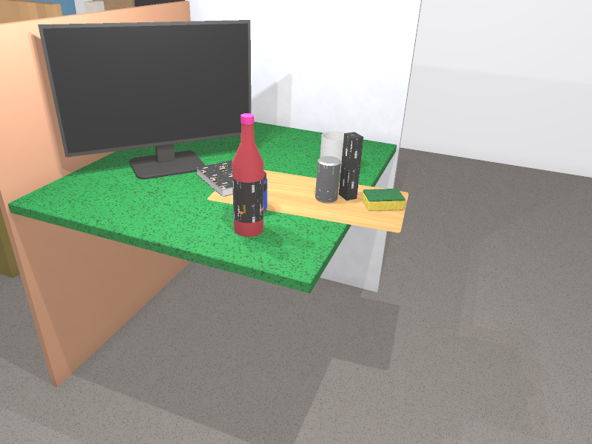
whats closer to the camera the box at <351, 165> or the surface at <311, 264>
surface at <311, 264>

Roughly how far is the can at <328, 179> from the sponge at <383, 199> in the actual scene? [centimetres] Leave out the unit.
16

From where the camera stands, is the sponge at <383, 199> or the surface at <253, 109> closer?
sponge at <383, 199>

